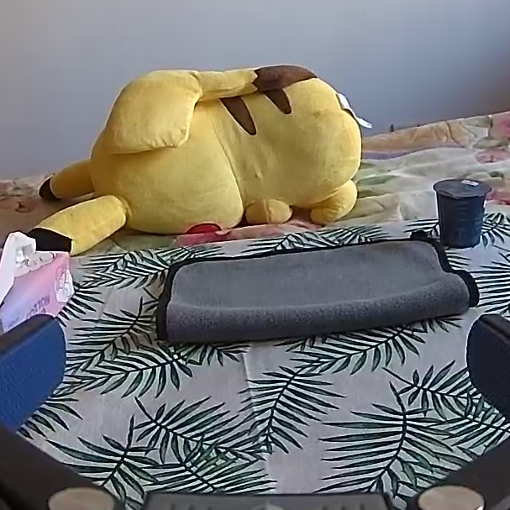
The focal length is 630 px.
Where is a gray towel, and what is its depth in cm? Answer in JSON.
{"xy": [316, 289], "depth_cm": 58.7}
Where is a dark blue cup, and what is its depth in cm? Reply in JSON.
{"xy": [460, 212], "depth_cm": 67.1}
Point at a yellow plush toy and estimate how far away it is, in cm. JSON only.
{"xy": [219, 149], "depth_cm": 83.2}
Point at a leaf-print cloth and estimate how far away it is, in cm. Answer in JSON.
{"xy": [265, 401], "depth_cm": 44.0}
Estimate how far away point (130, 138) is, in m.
0.775
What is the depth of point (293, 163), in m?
0.840
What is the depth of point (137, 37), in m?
1.762
